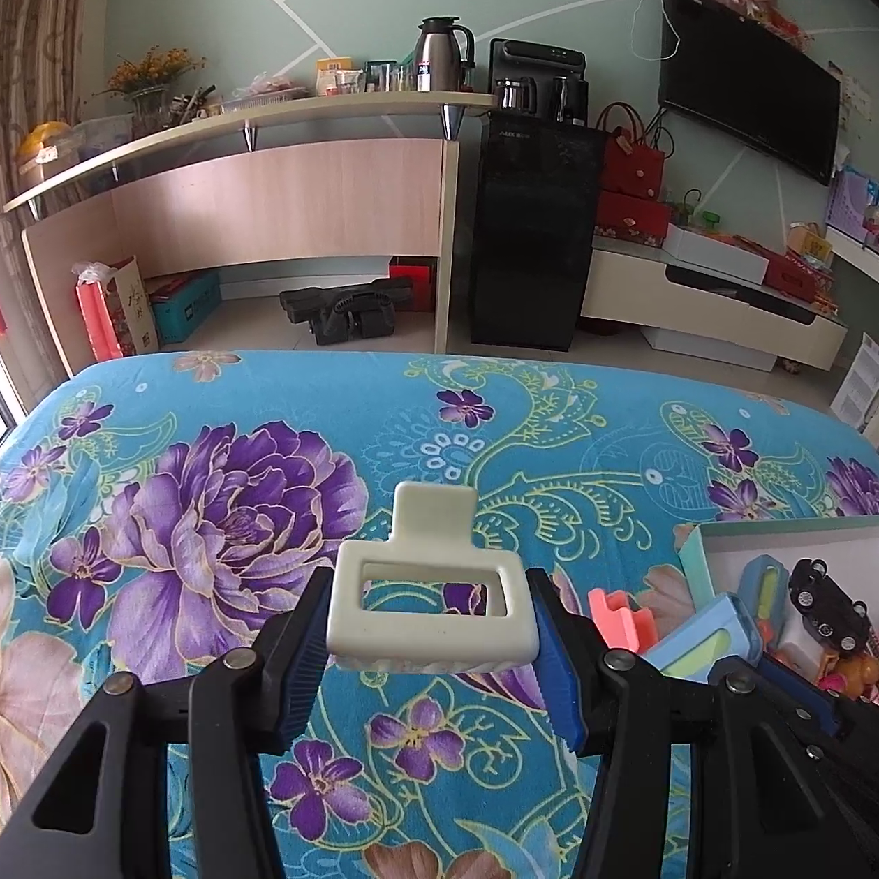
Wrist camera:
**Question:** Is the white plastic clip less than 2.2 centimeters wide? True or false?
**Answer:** false

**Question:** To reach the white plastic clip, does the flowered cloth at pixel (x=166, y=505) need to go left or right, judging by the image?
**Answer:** right

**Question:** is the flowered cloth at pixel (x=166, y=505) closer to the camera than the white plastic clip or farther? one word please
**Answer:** farther

